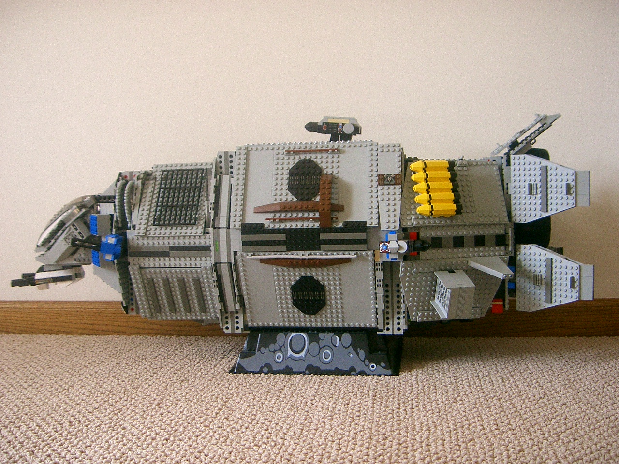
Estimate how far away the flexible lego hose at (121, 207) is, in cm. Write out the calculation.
Opposite edges: (121, 180), (120, 228)
Actual size: about 7.4 cm
Apparent size = sqrt((121 - 120)^2 + (228 - 180)^2) = 48 px
Focal length: about 700 px
Distance = focal length * actual size / apparent size = 700 * 7.4 / 48 = 107.9 cm
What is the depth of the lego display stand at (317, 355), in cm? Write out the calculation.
Opposite edges: (240, 353), (402, 353)
Actual size: about 27.0 cm
Apparent size = 402 - 240 = 162 px
Distance = focal length * actual size / apparent size = 700 * 27.0 / 162 = 116.7 cm
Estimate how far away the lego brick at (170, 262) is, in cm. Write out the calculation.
Opposite edges: (129, 262), (212, 261)
Actual size: about 12.5 cm
Apparent size = sqrt((212 - 129)^2 + (262 - 261)^2) = 83 px
Distance = focal length * actual size / apparent size = 700 * 12.5 / 83 = 105.4 cm
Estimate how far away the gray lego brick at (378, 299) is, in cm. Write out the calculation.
Opposite edges: (378, 260), (381, 330)
Actual size: about 10.0 cm
Apparent size = sqrt((381 - 378)^2 + (330 - 260)^2) = 70 px
Distance = focal length * actual size / apparent size = 700 * 10.0 / 70 = 100.0 cm
